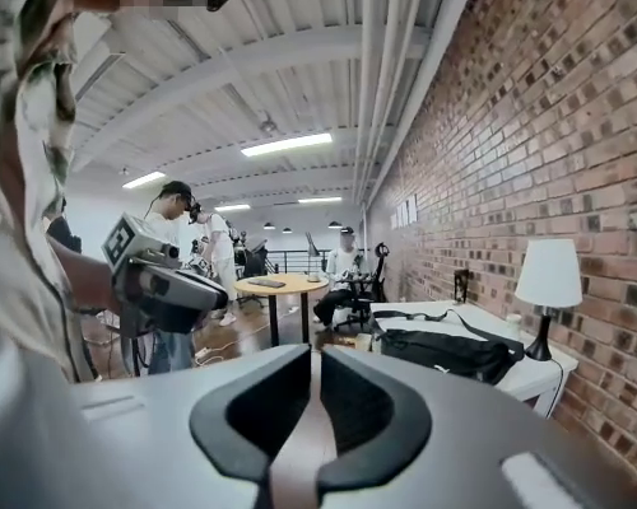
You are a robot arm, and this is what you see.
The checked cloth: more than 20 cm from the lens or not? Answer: I can't tell, because I don't see any checked cloth.
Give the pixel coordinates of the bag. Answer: (x=447, y=350)
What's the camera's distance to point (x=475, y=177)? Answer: approx. 85.9 cm
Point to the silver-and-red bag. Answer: I can't see the silver-and-red bag here.
